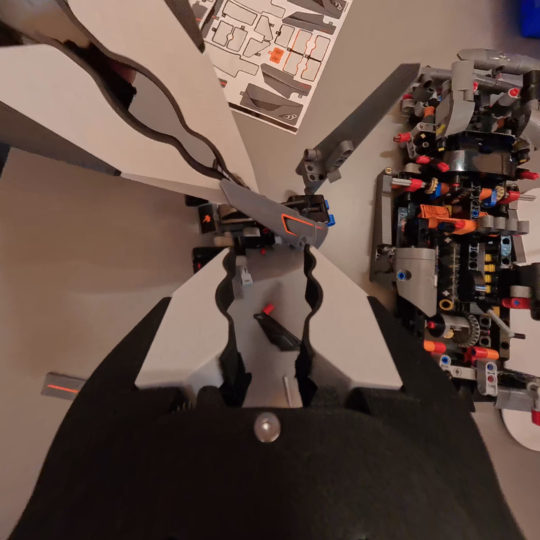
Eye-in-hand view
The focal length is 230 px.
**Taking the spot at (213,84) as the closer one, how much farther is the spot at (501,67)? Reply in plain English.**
It's 7.6 centimetres deeper.

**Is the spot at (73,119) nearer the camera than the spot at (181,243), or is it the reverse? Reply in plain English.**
The spot at (73,119) is closest.

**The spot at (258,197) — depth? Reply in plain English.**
Estimated at 12.5 centimetres.

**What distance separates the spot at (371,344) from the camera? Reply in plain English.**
I'd say 7.3 centimetres.

